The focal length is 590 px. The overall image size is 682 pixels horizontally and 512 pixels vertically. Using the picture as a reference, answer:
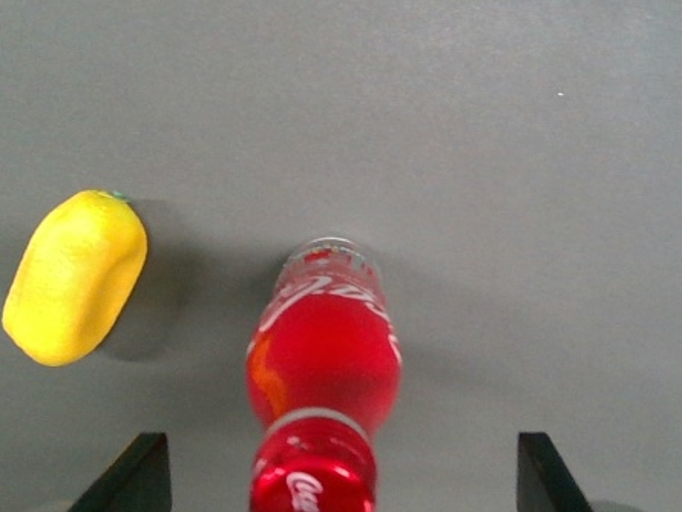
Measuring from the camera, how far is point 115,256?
255mm

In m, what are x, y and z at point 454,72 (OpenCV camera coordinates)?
(0.053, -0.086, 0.272)

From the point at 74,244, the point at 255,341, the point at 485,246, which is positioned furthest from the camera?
the point at 485,246

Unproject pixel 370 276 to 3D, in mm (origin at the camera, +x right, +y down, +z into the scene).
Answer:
(13, 9, 252)

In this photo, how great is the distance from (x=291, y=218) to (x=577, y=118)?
14.5 centimetres

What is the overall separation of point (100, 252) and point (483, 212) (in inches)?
6.85

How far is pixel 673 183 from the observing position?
11.16 inches

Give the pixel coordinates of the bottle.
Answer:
[325, 362]

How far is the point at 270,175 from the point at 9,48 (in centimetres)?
12.8

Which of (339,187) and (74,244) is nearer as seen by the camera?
(74,244)

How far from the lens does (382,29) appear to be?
0.27 m

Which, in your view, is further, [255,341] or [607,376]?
[607,376]

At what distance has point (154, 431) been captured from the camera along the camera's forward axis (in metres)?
0.31

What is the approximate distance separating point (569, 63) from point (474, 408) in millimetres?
179

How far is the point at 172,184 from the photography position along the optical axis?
0.923 feet

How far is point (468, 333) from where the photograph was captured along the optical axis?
29.9 cm

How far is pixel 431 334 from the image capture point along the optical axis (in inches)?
11.76

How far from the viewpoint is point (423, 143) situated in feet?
0.91
